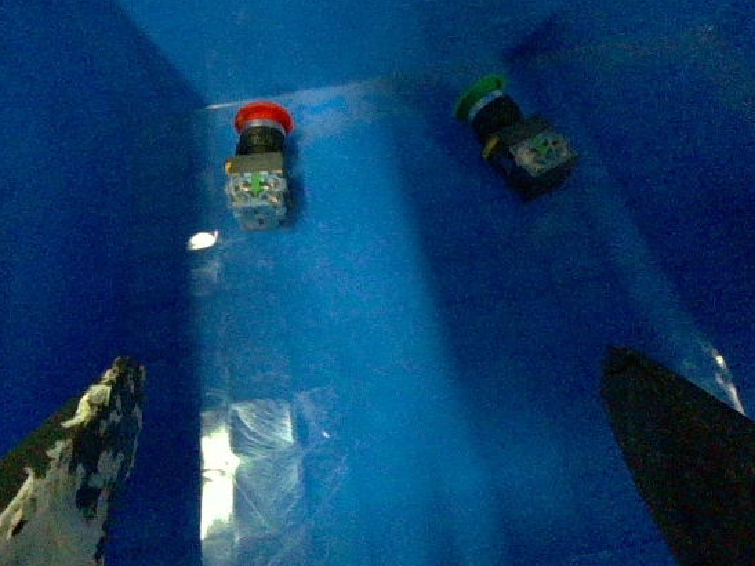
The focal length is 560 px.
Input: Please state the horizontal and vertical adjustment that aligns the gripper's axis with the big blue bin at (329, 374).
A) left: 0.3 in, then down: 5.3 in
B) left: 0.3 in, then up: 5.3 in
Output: A
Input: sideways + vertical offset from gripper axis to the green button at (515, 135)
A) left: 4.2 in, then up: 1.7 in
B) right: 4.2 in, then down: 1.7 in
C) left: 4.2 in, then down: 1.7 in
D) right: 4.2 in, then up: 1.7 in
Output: B
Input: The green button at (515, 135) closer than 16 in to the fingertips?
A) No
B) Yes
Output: B
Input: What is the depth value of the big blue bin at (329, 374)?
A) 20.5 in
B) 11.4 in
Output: B
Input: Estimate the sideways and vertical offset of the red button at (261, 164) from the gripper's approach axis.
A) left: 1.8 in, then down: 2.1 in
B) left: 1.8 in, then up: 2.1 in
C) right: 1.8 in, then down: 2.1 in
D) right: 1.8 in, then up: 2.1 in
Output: A
